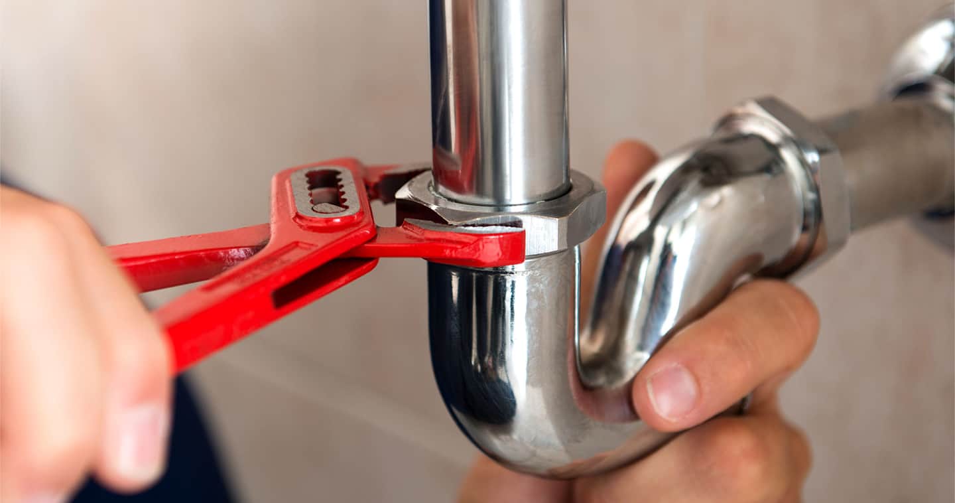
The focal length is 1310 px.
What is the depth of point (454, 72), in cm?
30.0
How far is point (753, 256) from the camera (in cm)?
38.0
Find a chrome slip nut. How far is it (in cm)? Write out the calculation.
Position in the image: (531, 216)
Edge pixels: (397, 205), (603, 218)
Apparent size = √((603 - 397)² + (218 - 205)²) = 206 px
Real size ≈ 4.8 cm
Depth = focal length × real size / apparent size = 1310 × 4.8 / 206 = 30.5 cm
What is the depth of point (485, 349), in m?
0.318
